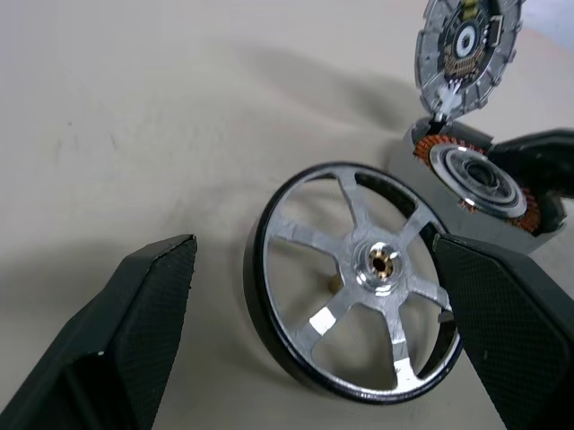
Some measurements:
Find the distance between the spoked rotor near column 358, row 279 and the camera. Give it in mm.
around 118 mm
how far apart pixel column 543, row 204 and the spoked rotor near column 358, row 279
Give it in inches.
around 5.5 in
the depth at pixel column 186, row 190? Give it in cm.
around 15.1 cm
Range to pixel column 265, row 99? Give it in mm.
around 214 mm
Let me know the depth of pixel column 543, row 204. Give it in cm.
around 19.1 cm
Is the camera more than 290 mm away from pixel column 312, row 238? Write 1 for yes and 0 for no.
0
